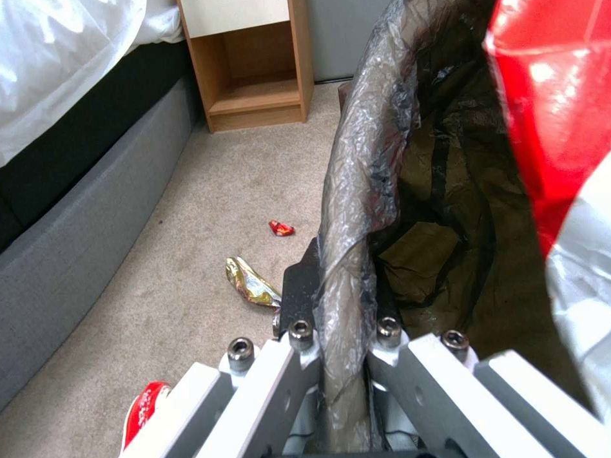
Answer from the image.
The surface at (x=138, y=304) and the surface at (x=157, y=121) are 15.2 inches apart.
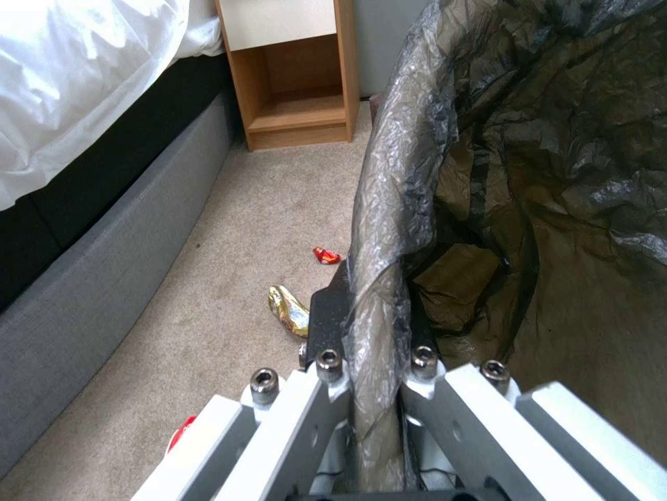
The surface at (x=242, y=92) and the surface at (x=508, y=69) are 40.7 inches apart.
